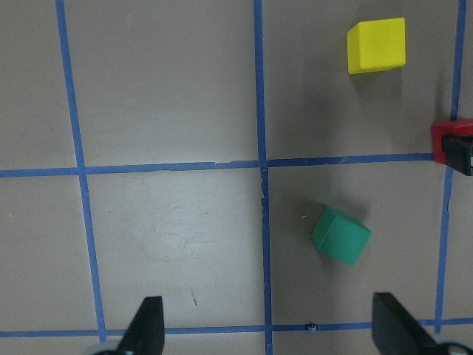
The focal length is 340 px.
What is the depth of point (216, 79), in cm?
42.8
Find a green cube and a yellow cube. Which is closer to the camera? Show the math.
Green cube: at (341, 237), depth ≈ 41.2 cm
Yellow cube: at (375, 42), depth ≈ 37.1 cm
Comparison: 37.1 < 41.2
Closer: yellow cube
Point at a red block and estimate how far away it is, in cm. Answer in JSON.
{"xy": [460, 127], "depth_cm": 38.6}
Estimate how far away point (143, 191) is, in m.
0.456
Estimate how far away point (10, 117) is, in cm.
43.9
